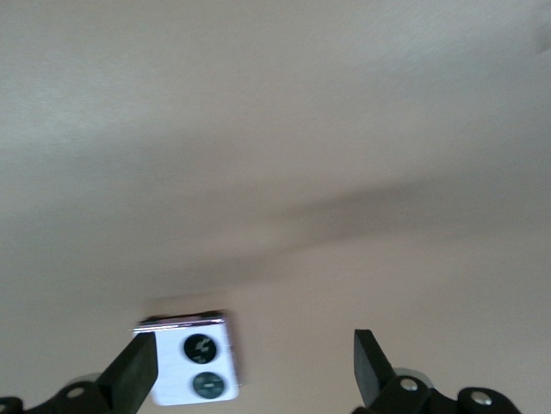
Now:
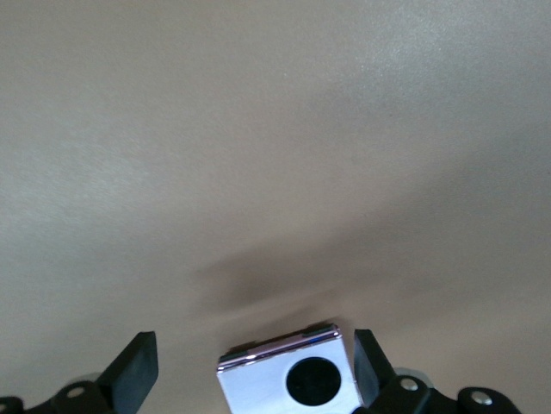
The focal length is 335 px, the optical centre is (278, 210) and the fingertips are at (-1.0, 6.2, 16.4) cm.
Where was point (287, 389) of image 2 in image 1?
[183, 350]
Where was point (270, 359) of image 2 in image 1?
[174, 329]
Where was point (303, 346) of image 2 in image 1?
[196, 325]
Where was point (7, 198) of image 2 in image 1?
out of view
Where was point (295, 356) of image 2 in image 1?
[190, 331]
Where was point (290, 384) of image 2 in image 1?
[185, 348]
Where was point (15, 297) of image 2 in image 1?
out of view
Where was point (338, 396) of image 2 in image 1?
[218, 360]
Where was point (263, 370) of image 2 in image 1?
[168, 336]
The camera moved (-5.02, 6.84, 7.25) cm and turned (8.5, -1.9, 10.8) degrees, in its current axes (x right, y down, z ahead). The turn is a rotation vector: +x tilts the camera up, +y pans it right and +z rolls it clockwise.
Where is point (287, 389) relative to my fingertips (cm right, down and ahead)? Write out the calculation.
Match in image 1: (183, 350)
Lens distortion: small
With the camera's turn undone = (183, 350) rotated by (-8.5, 1.9, -10.8) degrees = (222, 427)
Parallax in x = 222 - 287 = -65 px
Pixels from centre = 222 - 278 = -56 px
Depth = (focal length * move right - pixels from centre * move ahead) / parallax = (335 * (-5.02) - (-56) * 7.25) / (-65) = (-1681.7 - (-406)) / (-65) = -1275.7 / (-65) = 19.6 cm
Right of the camera = (x - centre x) * depth / focal length = (287 - 278) * 19.6 / 335 = 0.5 cm
Down from the camera = (y - centre y) * depth / focal length = (389 - 210) * 19.6 / 335 = 10.5 cm
Offset = (right, down, depth) - fingertips = (0.5, 10.5, 19.6) - (-1.0, 6.2, 16.4) = (1.5, 4.3, 3.2) cm
Between the fingers? no
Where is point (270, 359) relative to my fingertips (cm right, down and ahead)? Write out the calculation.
Match in image 1: (174, 329)
Lens distortion: small
With the camera's turn undone = (174, 329) rotated by (-8.5, 1.9, -10.8) degrees = (209, 405)
Parallax in x = 209 - 270 = -61 px
Pixels from centre = 209 - 278 = -69 px
Depth = (focal length * move right - pixels from centre * move ahead) / parallax = (335 * (-5.02) - (-69) * 7.25) / (-61) = (-1681.7 - (-500.25)) / (-61) = -1181.45 / (-61) = 19.4 cm
Right of the camera = (x - centre x) * depth / focal length = (270 - 278) * 19.4 / 335 = -0.5 cm
Down from the camera = (y - centre y) * depth / focal length = (359 - 210) * 19.4 / 335 = 8.6 cm
Offset = (right, down, depth) - fingertips = (-0.5, 8.6, 19.4) - (-1.0, 6.2, 16.4) = (0.5, 2.4, 3.0) cm
Between the fingers? no
